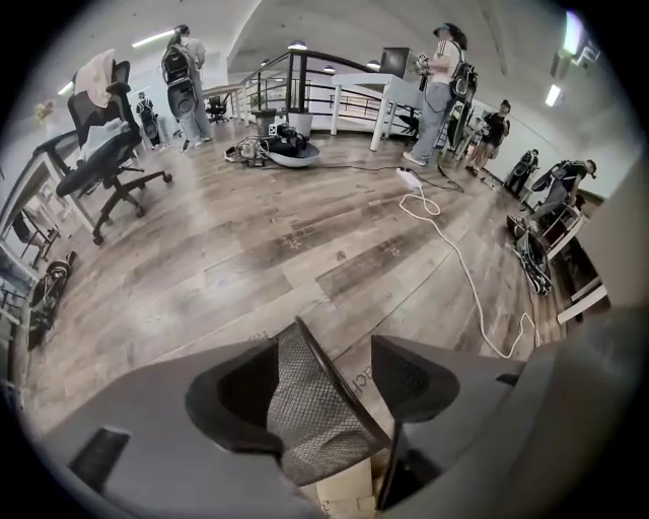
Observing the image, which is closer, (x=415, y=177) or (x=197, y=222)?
(x=197, y=222)

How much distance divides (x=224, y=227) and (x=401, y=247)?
68.1 centimetres

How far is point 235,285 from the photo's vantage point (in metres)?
0.397

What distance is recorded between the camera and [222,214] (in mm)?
568

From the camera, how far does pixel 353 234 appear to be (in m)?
0.557

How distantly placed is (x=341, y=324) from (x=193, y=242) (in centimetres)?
59.0

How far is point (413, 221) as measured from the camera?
660 millimetres

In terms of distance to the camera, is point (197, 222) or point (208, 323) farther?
point (197, 222)

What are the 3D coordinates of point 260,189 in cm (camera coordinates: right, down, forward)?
(-32.9, -36.0, 69.8)

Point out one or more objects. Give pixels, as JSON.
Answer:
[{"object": "mesh wall", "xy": [310, 406]}]

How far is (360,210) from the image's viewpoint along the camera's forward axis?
656 millimetres

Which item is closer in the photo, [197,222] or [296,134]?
[197,222]

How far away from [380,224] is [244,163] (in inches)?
38.93

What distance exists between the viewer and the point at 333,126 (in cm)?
161.0

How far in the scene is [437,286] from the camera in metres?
0.459

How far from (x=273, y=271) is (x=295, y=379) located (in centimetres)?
29.0

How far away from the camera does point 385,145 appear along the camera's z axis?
1650 millimetres

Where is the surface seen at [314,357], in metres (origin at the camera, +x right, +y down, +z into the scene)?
(-0.024, 0.223, 0.315)
